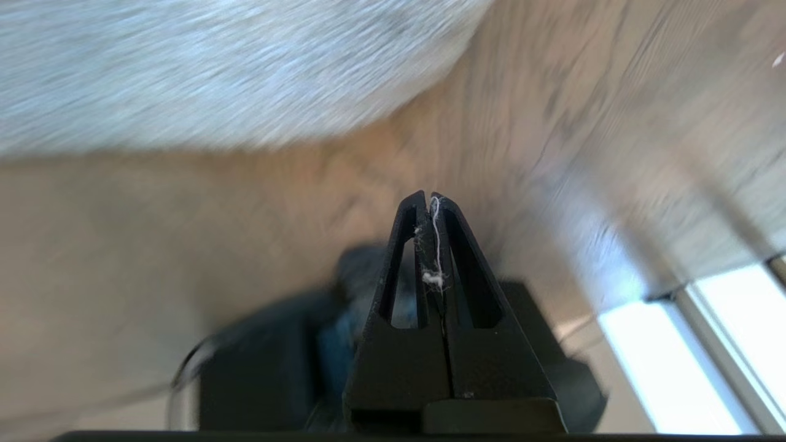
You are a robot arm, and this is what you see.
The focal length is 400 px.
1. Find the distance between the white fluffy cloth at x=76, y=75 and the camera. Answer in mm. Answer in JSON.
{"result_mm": 208}
